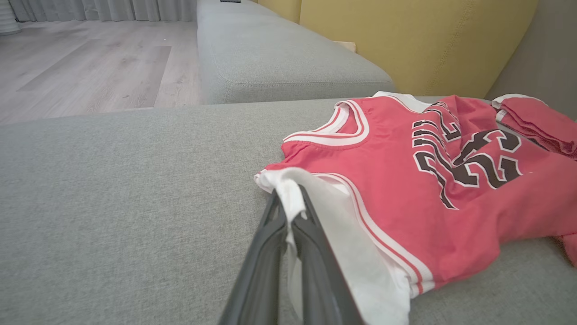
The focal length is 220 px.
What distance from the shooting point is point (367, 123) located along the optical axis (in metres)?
0.293

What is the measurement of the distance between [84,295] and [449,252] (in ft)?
0.778

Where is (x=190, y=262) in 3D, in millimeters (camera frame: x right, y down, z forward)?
(-65, 59, 143)

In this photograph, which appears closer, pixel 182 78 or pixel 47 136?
pixel 47 136

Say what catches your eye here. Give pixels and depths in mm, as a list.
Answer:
- yellow backrest (428,40): 614 mm
- pale wooden floor (90,67): 1377 mm
- white sleeve (292,198): 88 mm

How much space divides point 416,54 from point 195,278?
80.4 cm

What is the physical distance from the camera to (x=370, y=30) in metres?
0.822

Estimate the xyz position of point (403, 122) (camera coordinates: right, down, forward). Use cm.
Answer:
(15.6, -6.9, 29.7)

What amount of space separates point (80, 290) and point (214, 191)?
10.5 cm

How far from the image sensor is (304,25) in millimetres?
1347

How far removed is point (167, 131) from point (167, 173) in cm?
8.4

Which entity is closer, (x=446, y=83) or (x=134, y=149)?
(x=134, y=149)

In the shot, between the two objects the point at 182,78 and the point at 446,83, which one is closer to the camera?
the point at 446,83

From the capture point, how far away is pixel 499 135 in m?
0.223

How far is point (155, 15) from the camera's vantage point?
275.7 cm

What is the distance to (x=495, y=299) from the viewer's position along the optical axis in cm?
14.7

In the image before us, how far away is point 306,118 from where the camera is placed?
0.311m

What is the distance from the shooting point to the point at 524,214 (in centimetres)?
16.2
